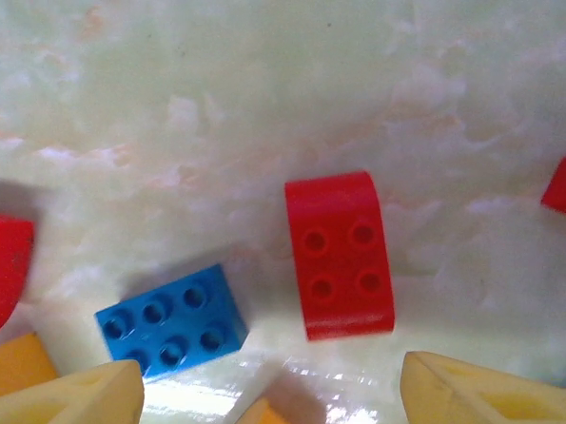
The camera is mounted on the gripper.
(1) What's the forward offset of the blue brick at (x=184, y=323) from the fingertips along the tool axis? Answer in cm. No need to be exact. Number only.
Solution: 4
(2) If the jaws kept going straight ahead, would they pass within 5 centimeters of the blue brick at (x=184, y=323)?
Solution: yes
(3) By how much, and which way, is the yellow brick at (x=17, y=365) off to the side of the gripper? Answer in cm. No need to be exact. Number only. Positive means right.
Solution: -10
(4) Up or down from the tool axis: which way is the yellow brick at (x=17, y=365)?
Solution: down
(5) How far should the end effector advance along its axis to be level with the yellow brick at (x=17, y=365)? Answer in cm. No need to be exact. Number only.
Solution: 4
